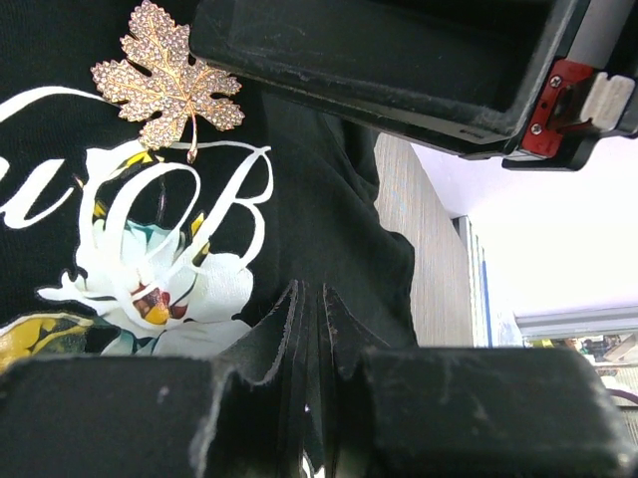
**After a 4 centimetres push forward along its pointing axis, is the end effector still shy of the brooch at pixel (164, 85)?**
no

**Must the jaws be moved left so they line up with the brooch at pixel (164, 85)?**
yes

